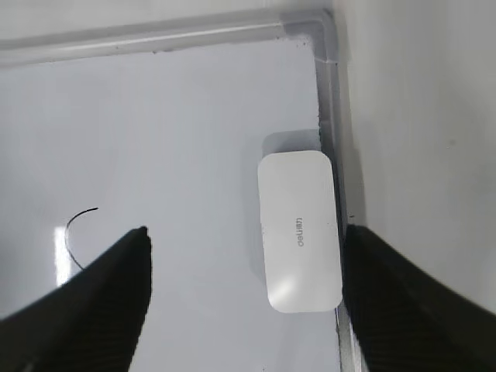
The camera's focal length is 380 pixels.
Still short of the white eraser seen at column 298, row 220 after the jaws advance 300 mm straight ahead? No.
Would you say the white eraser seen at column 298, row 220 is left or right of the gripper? Right.
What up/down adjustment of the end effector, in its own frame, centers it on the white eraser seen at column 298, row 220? 93 mm down.
